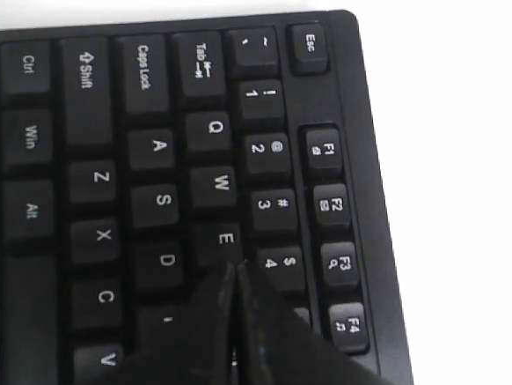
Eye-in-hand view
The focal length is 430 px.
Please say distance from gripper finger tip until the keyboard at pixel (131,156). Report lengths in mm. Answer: 59 mm
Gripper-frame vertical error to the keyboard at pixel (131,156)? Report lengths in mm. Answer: up by 36 mm
